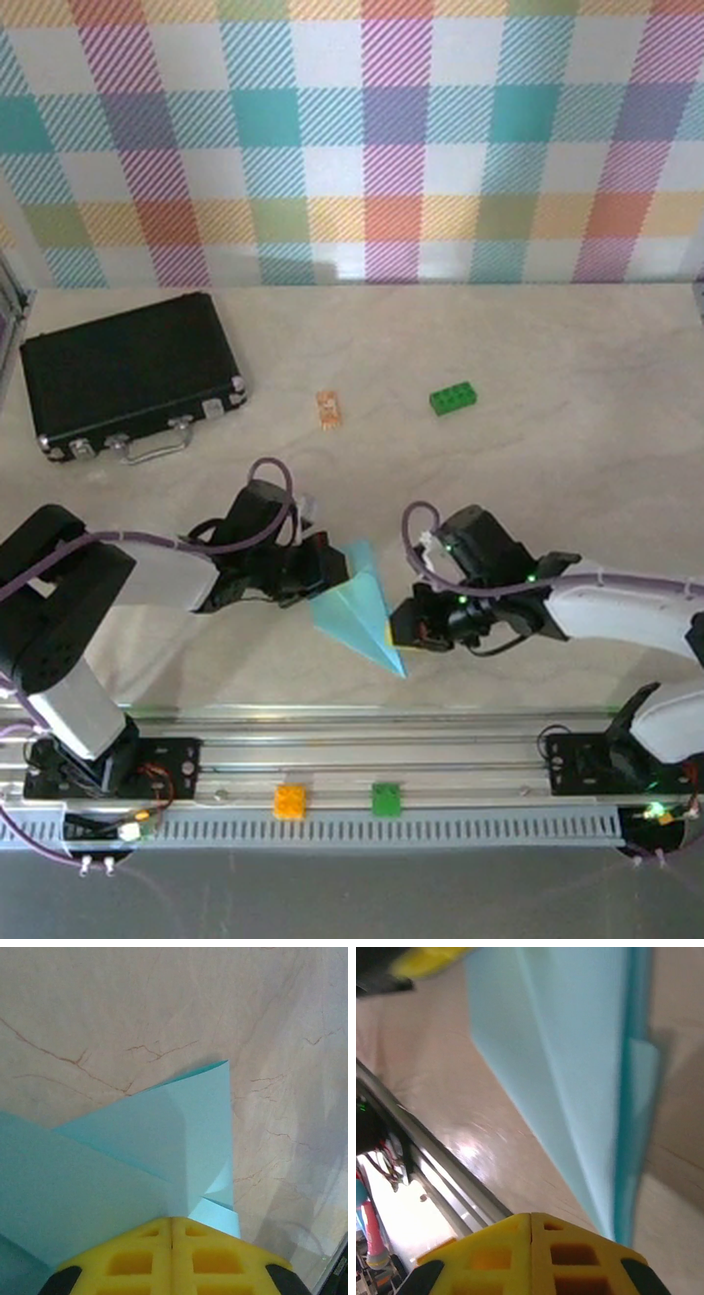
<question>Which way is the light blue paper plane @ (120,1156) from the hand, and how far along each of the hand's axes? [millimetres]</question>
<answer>left 13, up 32 and back 4</answer>
